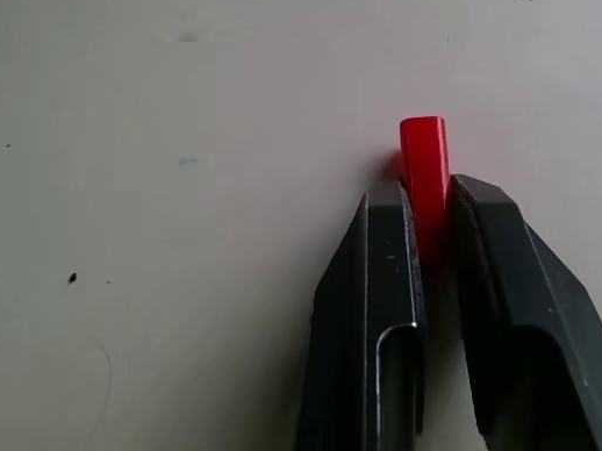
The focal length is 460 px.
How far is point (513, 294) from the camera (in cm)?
6.2
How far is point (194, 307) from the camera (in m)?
0.095
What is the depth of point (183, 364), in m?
0.090
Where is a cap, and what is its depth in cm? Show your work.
Pixel: (425, 166)
Endpoints: (421, 116), (435, 262)
Size in pixels = sqrt((435 - 421)^2 + (262 - 116)^2) = 147 px
True size ≈ 3.2 cm
Depth = focal length * true size / size in pixels = 460 * 3.2 / 147 = 10.0 cm
